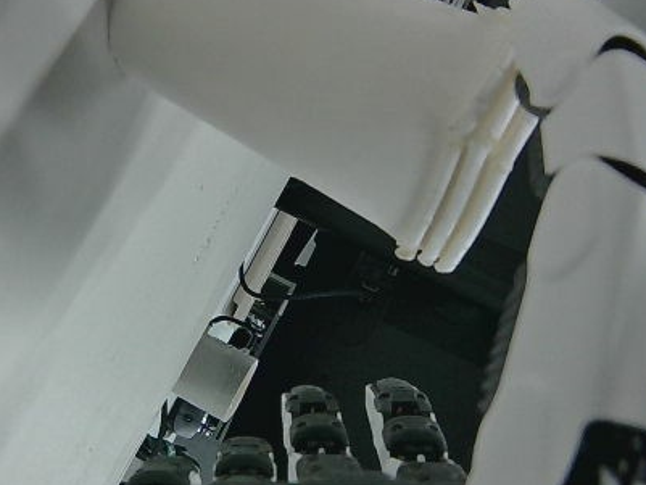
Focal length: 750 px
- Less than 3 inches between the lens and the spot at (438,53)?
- no
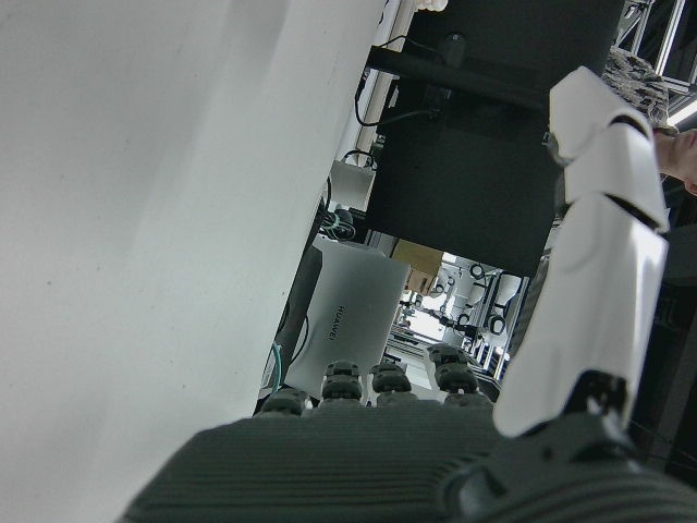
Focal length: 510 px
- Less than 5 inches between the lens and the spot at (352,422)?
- yes
